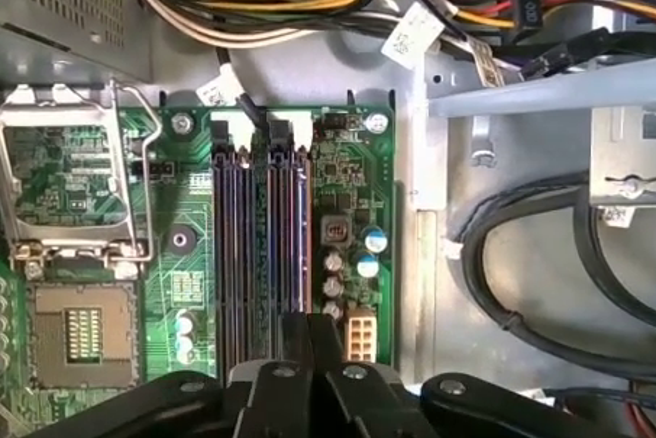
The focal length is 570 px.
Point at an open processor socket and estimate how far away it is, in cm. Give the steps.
Pixel: (84, 334)
Endpoints: (32, 335), (136, 335)
Span in the image = 136 − 32 = 104 px
Physical span ≈ 4.0 cm
Distance = focal length × physical span / span in the image = 570 × 4.0 / 104 = 21.9 cm
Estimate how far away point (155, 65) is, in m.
0.220
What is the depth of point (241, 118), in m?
0.202
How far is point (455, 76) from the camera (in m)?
0.215
